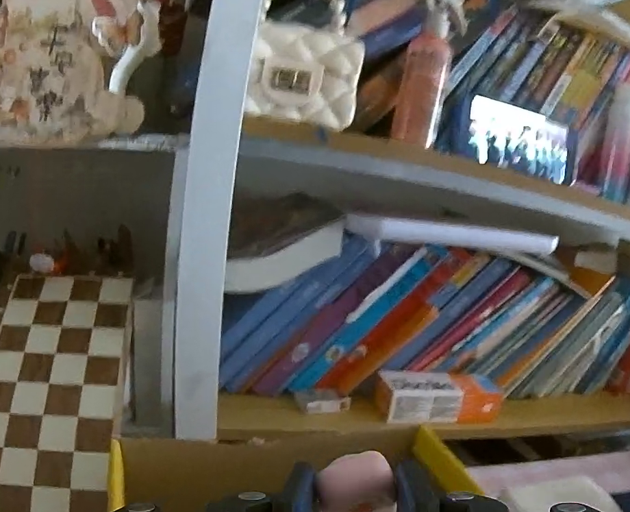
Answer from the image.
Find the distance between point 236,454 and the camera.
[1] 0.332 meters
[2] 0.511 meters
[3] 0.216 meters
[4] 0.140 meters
[1] 0.332 meters
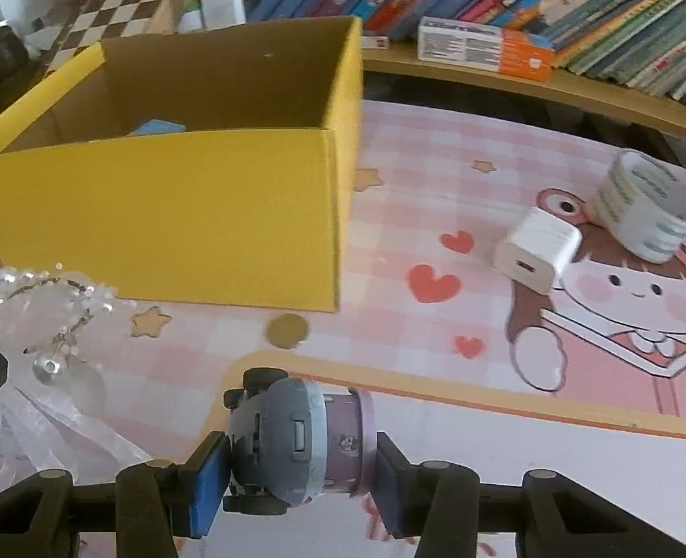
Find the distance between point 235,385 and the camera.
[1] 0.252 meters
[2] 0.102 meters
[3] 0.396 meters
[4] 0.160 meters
[1] 0.252 meters
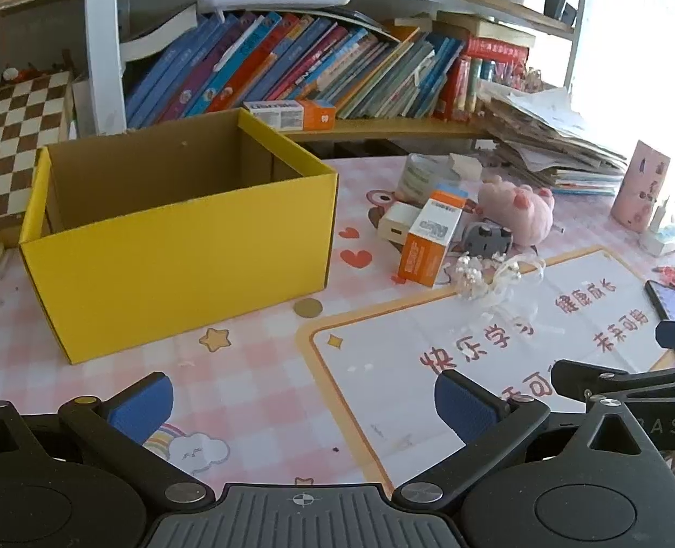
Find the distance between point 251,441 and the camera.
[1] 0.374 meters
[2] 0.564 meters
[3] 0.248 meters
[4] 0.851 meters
[3] 0.248 meters
